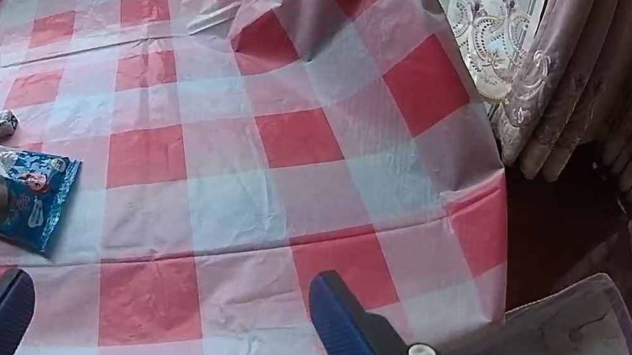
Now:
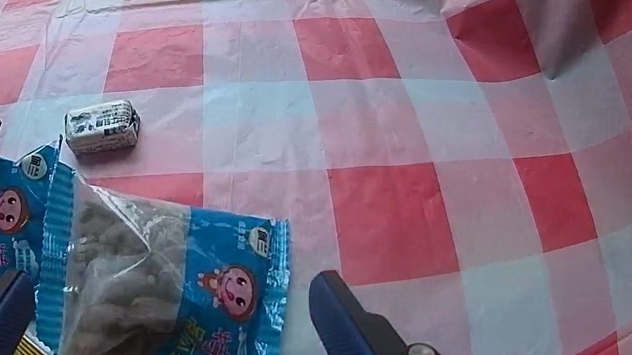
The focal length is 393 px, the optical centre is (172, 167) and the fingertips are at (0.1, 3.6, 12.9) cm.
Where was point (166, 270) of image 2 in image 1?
[1, 169]
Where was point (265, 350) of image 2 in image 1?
[53, 214]
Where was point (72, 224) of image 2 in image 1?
out of view
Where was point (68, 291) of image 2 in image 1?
out of view
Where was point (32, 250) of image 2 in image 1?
out of view
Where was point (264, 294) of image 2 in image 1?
[58, 188]
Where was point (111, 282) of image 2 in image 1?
out of view
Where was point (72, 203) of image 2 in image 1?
out of view
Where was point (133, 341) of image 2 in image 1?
out of view
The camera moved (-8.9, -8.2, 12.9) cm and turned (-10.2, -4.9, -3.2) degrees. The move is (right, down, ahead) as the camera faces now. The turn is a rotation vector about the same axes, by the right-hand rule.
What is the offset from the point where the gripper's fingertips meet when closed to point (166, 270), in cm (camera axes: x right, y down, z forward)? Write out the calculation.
In image 1: (1, 169)
Lens distortion: small
Without the rotation = (1, 169) rotated by (10.2, 4.9, 3.2) degrees = (39, 91)
Shift in y = 91 - 270 = -179 px
Pixels from centre = 91 - 167 = -76 px
Depth = (focal length · move down - pixels from centre · move ahead) / shift = (393 · (-8.2) - (-76) · 12.9) / (-179) = (-3222.6 - (-980.4)) / (-179) = -2242.2 / (-179) = 12.5 cm
Right of the camera = (x - centre x) · depth / focal length = (166 - 172) · 12.5 / 393 = -0.2 cm
Down from the camera = (y - centre y) · depth / focal length = (270 - 167) · 12.5 / 393 = 3.3 cm
Offset = (right, down, depth) - fingertips = (-0.2, 3.3, 12.5) - (0.1, 3.6, 12.9) = (-0.3, -0.3, -0.4) cm
Would the fingertips close on that exact spot? yes
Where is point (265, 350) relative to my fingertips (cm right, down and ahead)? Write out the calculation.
In image 1: (53, 214)
Lens distortion: large, but it mostly cancels out here
Without the rotation = (53, 214) rotated by (10.2, 4.9, 3.2) degrees = (89, 138)
Shift in y = 138 - 350 = -212 px
Pixels from centre = 138 - 167 = -29 px
Depth = (focal length · move down - pixels from centre · move ahead) / shift = (393 · (-8.2) - (-29) · 12.9) / (-212) = (-3222.6 - (-374.1)) / (-212) = -2848.5 / (-212) = 13.4 cm
Right of the camera ≈ 3.5 cm
Down from the camera ≈ 6.9 cm
Offset = (right, down, depth) - fingertips = (3.5, 6.9, 13.4) - (0.1, 3.6, 12.9) = (3.4, 3.3, 0.5) cm
Would the fingertips close on that exact spot? no
